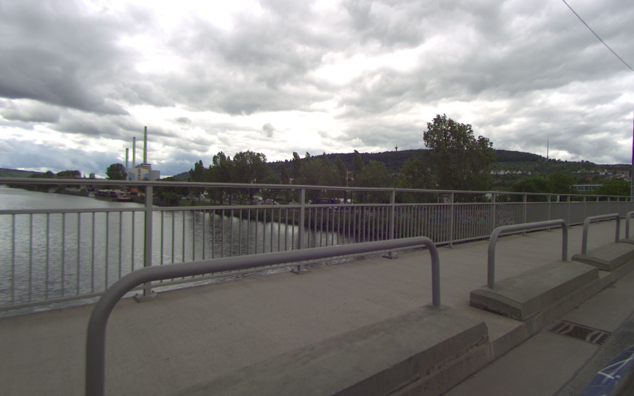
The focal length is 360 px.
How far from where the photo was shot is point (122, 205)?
13.2ft

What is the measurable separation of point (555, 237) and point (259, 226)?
9.54 m

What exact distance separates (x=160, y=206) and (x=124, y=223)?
452 millimetres

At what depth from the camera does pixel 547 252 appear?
314 inches

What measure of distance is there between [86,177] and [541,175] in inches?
3238

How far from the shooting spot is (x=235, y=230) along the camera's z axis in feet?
16.2

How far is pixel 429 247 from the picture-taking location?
8.11 meters

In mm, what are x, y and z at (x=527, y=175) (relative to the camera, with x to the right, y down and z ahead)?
(42476, -4476, 72816)

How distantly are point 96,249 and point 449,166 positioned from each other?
81.6 m

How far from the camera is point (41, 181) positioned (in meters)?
3.53

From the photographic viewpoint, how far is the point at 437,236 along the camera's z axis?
8216mm

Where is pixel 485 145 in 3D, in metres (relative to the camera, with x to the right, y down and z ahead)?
(37.24, -11.20, 79.53)

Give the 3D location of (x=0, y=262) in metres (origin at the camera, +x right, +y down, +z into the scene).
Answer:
(-2.92, 0.57, 3.38)

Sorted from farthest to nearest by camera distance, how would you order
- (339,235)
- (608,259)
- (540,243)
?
(540,243) → (608,259) → (339,235)

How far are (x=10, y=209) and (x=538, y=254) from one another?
877 cm

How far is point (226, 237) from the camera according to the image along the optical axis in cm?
482

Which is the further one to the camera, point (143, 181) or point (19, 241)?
point (143, 181)

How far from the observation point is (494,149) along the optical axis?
78.6m

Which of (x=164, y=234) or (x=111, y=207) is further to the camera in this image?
(x=164, y=234)

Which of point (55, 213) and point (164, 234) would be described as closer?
point (55, 213)

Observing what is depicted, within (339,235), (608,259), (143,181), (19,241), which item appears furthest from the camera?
(608,259)

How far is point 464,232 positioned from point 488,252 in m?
1.17

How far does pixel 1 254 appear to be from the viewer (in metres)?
3.36
